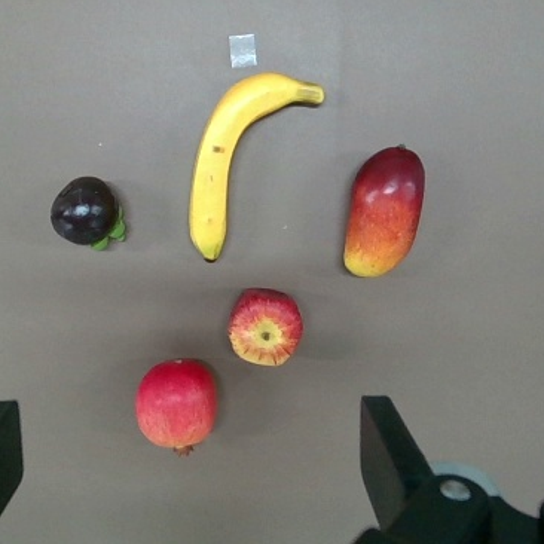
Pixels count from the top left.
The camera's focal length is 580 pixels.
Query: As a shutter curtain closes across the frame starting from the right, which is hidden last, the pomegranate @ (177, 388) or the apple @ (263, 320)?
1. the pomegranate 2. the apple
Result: 1
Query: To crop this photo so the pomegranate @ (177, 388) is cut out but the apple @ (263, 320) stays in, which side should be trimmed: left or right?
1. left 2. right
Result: 1
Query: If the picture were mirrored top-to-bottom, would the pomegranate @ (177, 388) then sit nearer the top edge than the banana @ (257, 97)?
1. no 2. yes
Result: 2
